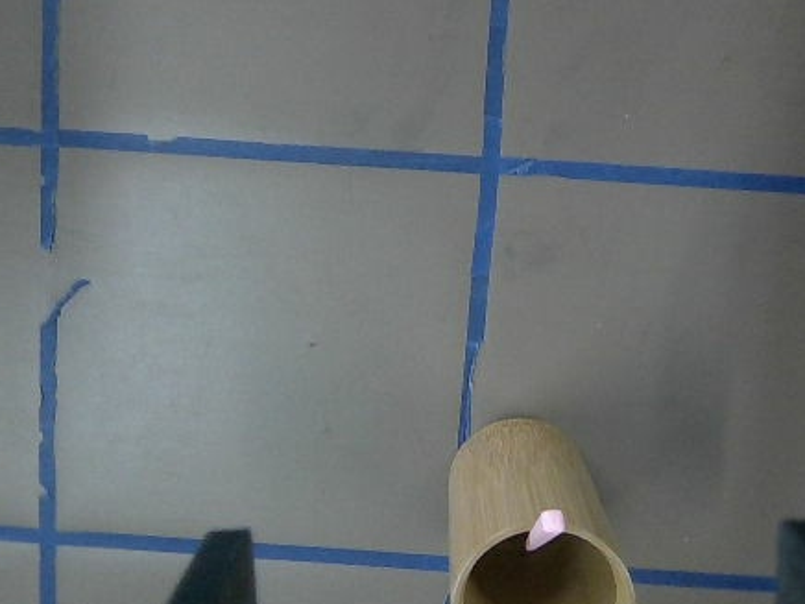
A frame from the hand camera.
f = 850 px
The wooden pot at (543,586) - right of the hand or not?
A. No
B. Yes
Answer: B
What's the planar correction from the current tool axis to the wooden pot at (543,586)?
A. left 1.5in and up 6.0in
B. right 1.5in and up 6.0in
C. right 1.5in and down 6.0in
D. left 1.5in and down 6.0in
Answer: C
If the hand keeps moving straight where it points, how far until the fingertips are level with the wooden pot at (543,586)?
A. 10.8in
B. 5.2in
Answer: A
